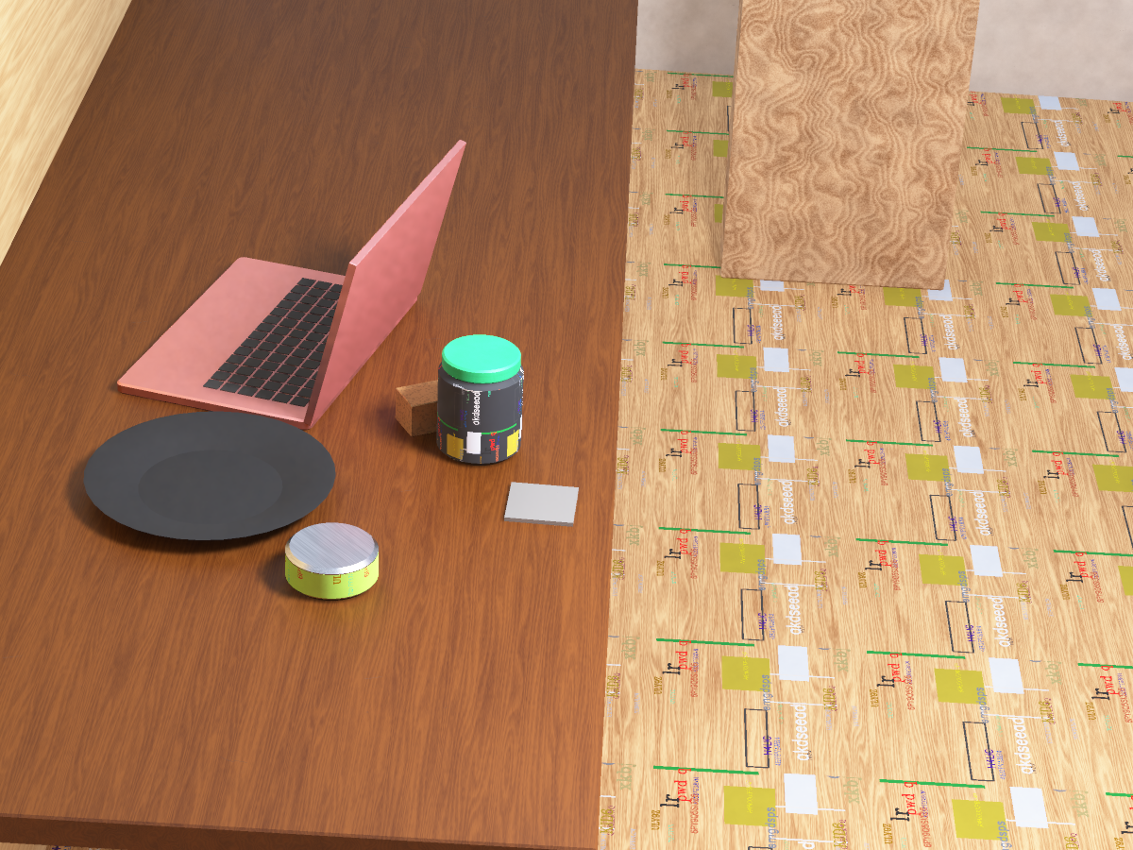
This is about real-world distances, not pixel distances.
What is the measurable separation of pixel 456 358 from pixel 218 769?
0.562 metres

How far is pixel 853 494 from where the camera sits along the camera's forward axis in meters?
4.287

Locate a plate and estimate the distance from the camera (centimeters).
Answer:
[209,475], 262.5 centimeters

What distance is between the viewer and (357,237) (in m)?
3.099

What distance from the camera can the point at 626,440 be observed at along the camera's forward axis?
4402 mm

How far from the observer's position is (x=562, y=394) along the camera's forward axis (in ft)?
9.195

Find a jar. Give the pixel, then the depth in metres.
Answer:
(480, 399), 2.627 metres

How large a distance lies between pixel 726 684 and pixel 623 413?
77.2cm

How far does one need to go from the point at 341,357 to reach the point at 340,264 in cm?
34.4

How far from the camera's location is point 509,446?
266.8 cm

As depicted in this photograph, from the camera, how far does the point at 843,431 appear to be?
14.631 feet

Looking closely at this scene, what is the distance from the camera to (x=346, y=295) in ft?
8.605

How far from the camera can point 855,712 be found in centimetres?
377.7

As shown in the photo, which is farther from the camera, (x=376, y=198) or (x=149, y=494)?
(x=376, y=198)

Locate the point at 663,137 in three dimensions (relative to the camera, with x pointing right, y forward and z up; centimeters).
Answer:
(19.4, 546.0, 57.8)

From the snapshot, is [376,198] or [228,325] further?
[376,198]

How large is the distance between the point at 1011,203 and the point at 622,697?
1.854 meters

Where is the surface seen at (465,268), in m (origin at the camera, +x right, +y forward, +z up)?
(-0.114, 3.043, 0.175)

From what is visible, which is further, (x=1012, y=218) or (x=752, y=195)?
(x=1012, y=218)
